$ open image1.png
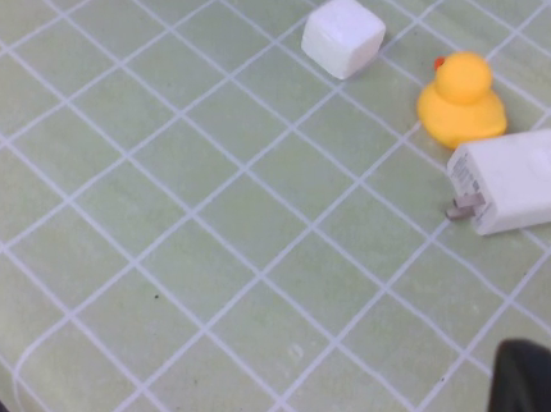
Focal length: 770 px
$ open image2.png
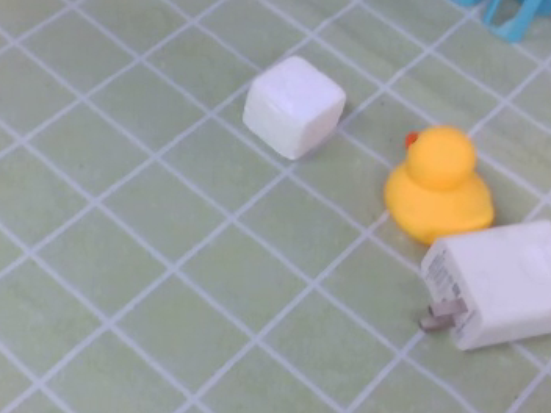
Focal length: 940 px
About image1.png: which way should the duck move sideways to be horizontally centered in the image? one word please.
left
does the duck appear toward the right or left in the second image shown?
right
